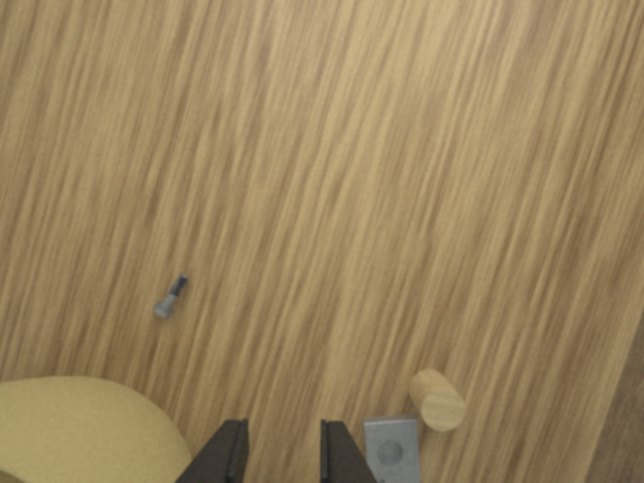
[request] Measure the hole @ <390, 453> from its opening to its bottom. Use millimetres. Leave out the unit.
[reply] 8
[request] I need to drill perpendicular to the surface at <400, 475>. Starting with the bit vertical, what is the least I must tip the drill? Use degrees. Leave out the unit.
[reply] 0
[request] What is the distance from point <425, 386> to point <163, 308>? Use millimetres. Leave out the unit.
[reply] 199
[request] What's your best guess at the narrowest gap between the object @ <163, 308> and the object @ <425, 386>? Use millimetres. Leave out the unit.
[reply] 187
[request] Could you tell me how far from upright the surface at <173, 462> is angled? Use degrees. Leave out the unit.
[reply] 14
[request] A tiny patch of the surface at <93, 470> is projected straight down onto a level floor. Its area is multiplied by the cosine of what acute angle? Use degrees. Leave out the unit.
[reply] 86
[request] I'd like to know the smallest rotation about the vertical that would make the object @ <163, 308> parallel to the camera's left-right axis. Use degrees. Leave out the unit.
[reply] 58
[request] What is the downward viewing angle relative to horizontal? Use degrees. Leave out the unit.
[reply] 86
